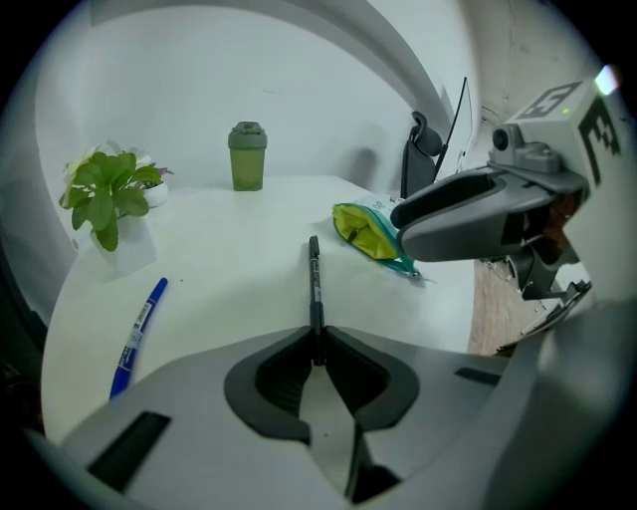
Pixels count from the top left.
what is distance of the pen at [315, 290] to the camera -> 0.134 metres
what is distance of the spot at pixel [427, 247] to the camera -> 0.079 metres
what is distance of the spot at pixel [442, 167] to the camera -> 0.911 metres
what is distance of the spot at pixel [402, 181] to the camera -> 0.530 metres
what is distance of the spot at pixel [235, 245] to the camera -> 0.178 metres
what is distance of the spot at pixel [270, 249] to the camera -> 0.185 metres
